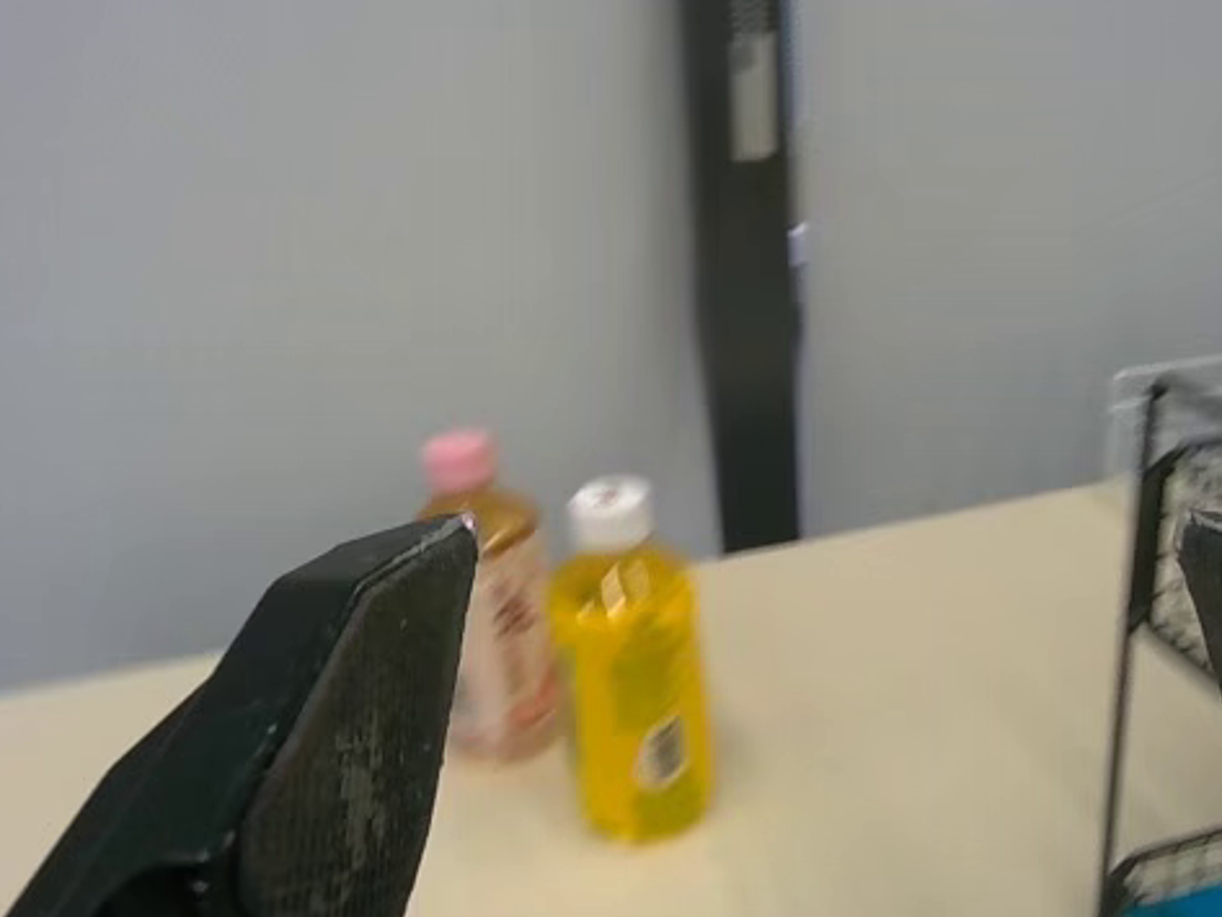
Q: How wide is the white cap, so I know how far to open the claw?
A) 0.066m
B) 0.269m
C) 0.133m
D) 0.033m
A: D
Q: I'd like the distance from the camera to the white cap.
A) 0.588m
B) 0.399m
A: B
